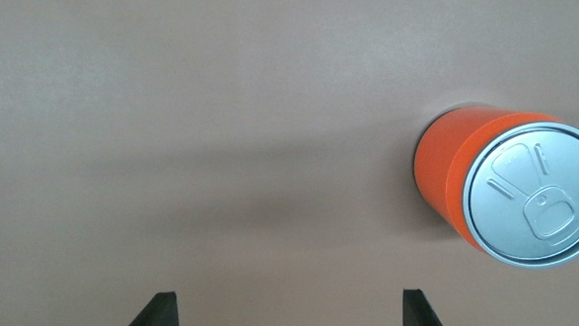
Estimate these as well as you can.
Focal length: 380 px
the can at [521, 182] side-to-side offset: Right: 9 inches.
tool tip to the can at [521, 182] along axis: 10 inches.
